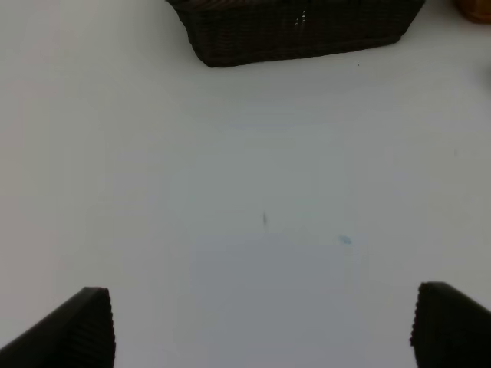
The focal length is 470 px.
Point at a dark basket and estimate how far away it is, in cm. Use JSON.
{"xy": [231, 32], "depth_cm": 48.1}
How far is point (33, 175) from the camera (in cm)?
44.3
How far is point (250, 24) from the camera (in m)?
0.476
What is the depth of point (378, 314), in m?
0.364
